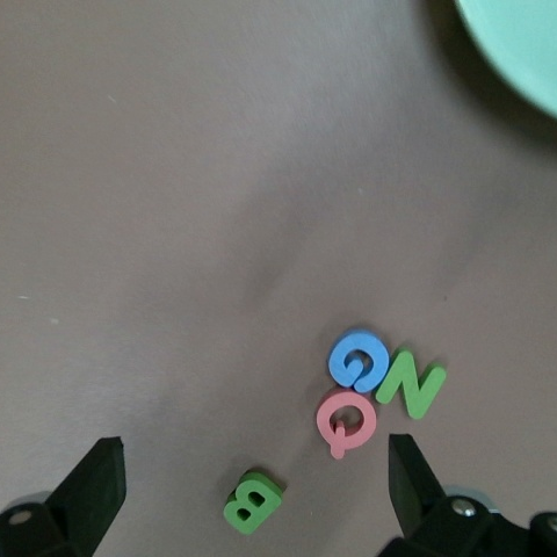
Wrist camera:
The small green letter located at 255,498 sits 25.1 centimeters from the camera.
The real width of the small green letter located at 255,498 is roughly 2.4 centimeters.
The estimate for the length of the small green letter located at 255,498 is 3.4 centimeters.
